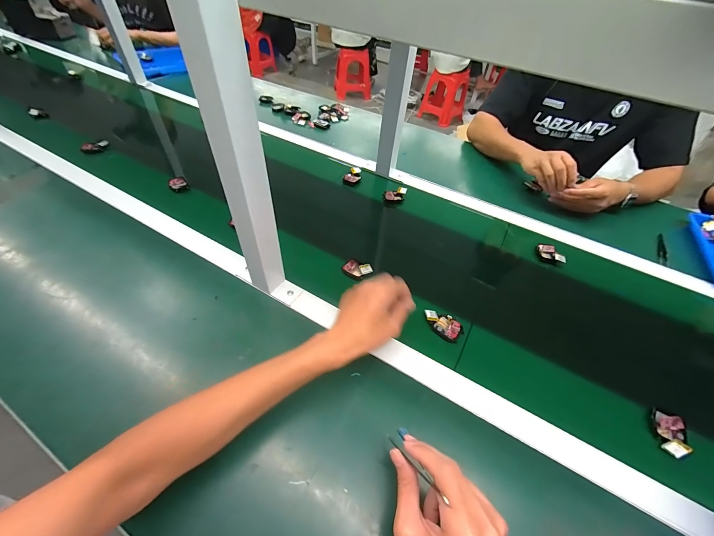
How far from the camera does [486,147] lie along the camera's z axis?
2.738ft

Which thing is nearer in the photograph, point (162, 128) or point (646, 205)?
point (646, 205)

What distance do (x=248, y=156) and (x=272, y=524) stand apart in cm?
38.9

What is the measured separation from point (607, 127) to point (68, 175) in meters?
1.35

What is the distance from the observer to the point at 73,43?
130.7 cm

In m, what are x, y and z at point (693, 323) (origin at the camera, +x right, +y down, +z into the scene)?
(1.057, 0.175, 0.950)

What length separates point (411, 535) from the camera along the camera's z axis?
25.8 centimetres

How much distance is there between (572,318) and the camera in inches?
49.35

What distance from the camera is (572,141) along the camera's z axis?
86.3 cm

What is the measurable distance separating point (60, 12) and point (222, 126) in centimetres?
165.6

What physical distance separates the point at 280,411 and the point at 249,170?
0.30 m

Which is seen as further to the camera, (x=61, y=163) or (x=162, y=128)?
(x=162, y=128)

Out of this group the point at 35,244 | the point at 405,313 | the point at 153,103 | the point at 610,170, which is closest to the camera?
the point at 405,313

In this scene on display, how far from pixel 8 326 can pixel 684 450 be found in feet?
2.97

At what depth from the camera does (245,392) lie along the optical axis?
0.31 meters

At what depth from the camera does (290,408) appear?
0.39m

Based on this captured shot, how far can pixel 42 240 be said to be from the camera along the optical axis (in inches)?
20.65

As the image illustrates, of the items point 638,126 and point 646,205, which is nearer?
point 646,205

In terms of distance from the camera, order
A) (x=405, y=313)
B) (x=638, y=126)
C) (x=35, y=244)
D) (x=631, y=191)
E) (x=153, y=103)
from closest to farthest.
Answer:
(x=405, y=313) < (x=35, y=244) < (x=631, y=191) < (x=638, y=126) < (x=153, y=103)

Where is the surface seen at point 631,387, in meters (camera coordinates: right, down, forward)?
(0.993, 0.430, 1.094)

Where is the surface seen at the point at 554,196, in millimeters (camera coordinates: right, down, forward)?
(451, -165, 691)

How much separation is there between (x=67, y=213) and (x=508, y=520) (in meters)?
0.84

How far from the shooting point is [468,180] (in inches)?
32.84
